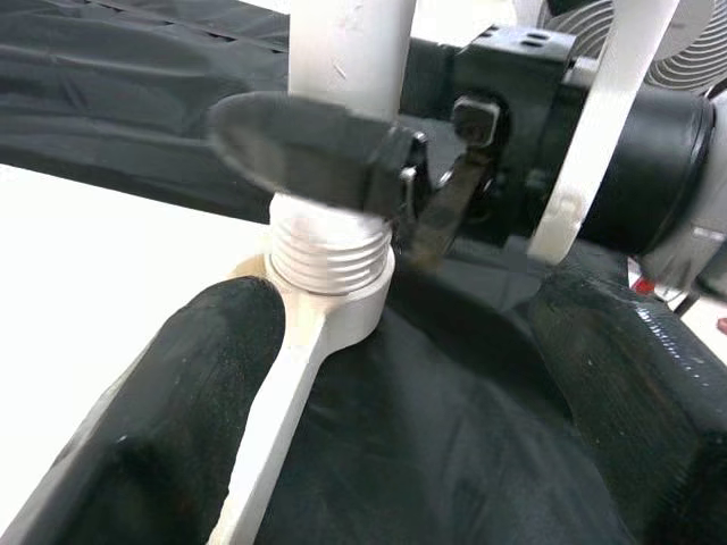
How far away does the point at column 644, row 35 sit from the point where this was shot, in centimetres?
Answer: Around 8.7 centimetres
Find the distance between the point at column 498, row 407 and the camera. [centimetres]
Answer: Around 20.2 centimetres
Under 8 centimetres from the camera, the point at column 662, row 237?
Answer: No
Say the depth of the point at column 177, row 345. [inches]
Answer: Around 2.6 inches
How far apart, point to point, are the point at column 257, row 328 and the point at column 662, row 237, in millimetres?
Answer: Around 101 millimetres
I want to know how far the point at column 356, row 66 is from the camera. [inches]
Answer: Around 4.7 inches
